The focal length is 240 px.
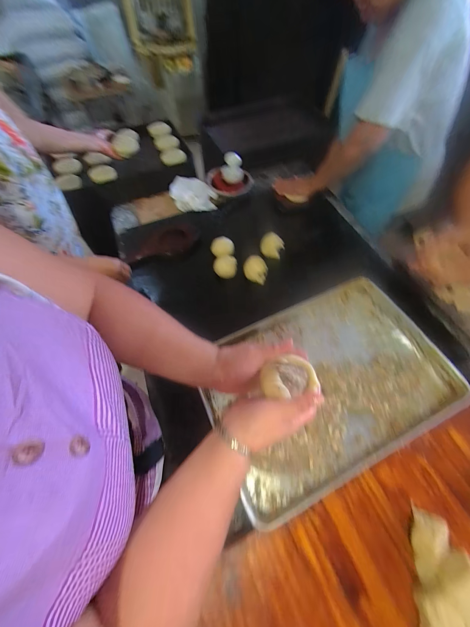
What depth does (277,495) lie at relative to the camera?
0.53 meters

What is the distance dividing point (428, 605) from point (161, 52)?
304.9cm

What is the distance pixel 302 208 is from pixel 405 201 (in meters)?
0.42

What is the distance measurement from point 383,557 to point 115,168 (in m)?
1.43

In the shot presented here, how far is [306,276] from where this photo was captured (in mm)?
1007

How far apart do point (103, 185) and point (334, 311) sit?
104.8 centimetres

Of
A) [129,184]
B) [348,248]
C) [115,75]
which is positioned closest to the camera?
[348,248]

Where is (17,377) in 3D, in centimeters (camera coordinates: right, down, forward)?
(-15.9, 4.7, 17.7)

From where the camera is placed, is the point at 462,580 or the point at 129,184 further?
the point at 129,184

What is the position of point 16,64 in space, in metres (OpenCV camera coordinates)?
(-1.532, -1.747, 1.703)

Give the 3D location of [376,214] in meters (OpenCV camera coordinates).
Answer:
(0.615, -0.430, 1.055)

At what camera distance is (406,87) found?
0.66 m

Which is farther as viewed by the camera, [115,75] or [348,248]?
[115,75]

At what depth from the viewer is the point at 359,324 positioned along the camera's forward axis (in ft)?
2.43

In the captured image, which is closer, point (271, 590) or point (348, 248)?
point (271, 590)

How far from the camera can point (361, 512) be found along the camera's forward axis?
48.9cm

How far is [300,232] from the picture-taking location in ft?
3.18

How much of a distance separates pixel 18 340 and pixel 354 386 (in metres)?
0.63

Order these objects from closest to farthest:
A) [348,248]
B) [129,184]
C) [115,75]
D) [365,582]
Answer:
[365,582] → [348,248] → [129,184] → [115,75]

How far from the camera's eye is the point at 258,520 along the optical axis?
486 millimetres

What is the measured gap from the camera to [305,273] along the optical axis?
39.67 inches

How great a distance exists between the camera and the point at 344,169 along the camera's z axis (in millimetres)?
883

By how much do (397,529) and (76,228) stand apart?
3.623 feet
